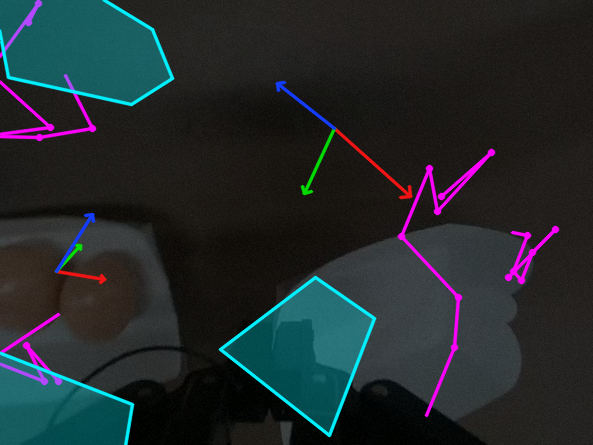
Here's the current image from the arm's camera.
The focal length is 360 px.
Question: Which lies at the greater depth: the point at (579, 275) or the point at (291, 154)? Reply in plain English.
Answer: Between the point at (579, 275) and the point at (291, 154), the greater distance from the camera belongs to the point at (579, 275).

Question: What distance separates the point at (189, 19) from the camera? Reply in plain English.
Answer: The point at (189, 19) appears at a camera distance of 20.0 centimeters.

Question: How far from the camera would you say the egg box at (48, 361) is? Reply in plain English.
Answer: The egg box at (48, 361) has a depth from the camera of 24.8 centimeters.

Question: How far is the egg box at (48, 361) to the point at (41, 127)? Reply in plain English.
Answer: The point at (41, 127) lies at a distance from the egg box at (48, 361) of about 15.9 centimeters.

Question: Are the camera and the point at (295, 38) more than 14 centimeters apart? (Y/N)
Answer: Y

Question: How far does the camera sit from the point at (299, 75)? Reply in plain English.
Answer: In camera coordinates, the point at (299, 75) has a depth of 21.8 centimeters.

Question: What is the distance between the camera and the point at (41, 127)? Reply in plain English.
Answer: From the lens, the point at (41, 127) is about 21.3 centimeters away.

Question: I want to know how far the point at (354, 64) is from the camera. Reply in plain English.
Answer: From the look of it, the point at (354, 64) is 21.9 centimeters from the camera.

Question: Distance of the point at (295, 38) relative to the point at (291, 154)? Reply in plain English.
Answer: The real-world distance between the point at (291, 154) and the point at (295, 38) is approximately 6.8 centimeters.

